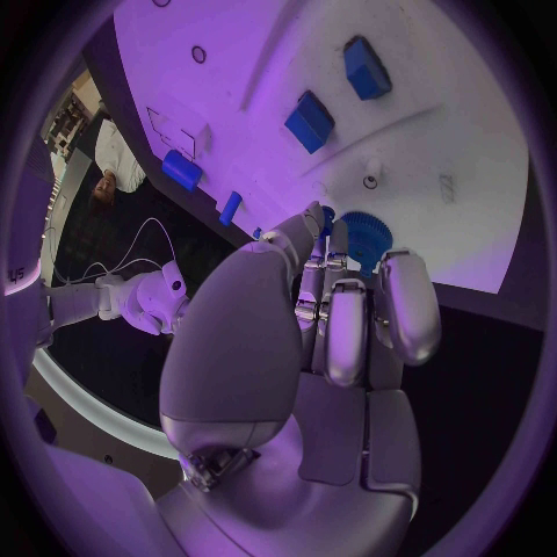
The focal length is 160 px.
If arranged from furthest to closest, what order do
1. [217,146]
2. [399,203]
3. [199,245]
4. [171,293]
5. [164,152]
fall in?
1. [199,245]
2. [171,293]
3. [164,152]
4. [217,146]
5. [399,203]

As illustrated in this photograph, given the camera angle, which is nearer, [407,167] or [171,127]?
[407,167]

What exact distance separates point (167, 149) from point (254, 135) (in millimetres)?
187

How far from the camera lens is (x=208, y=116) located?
109 millimetres

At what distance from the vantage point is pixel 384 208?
11.0 centimetres

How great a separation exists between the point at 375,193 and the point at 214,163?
19.1 cm

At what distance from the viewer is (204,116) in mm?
111

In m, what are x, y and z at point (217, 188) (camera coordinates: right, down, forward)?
(-0.108, -0.125, 0.241)

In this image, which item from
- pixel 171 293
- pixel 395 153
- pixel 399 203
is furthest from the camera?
pixel 171 293

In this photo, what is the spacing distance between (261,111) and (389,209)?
11.4 centimetres

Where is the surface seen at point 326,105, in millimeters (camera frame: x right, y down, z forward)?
(24, -75, 63)

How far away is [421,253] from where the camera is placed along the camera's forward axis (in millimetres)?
121

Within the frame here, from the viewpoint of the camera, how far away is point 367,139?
0.240ft

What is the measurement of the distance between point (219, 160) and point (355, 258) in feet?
0.613

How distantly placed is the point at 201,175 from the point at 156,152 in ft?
0.406

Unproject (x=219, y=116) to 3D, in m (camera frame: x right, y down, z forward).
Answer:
(-0.054, -0.117, 0.106)

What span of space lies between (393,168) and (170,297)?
13.92 inches

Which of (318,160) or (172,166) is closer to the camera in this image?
(318,160)

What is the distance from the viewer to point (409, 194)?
0.084 metres

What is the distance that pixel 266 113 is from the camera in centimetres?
8.3

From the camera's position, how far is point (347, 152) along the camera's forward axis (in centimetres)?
8.9

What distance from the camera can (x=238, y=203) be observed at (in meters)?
0.198

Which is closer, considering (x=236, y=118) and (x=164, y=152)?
(x=236, y=118)
